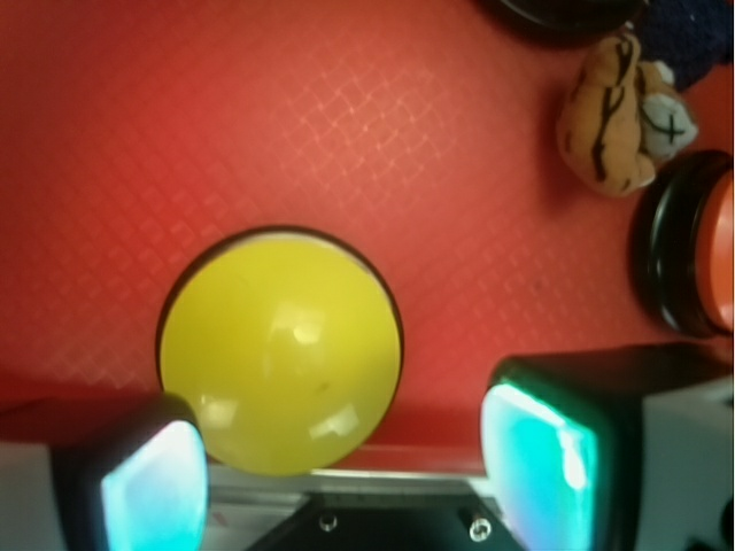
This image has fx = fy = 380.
<question>What's the z-distance of the yellow button at 280,350 from the camera?</question>
<answer>10.6 centimetres</answer>
<question>What's the z-distance of the spot at pixel 633,288 from the camera?</question>
<answer>16.0 centimetres</answer>
<question>What's the z-distance of the spot at pixel 613,178 from the camera?</question>
<answer>11.8 centimetres</answer>
<question>What's the z-distance of the spot at pixel 470,332 from the camera?</question>
<answer>15.4 centimetres</answer>
<question>What's the z-distance of the spot at pixel 678,240 from the camera?</question>
<answer>13.8 centimetres</answer>
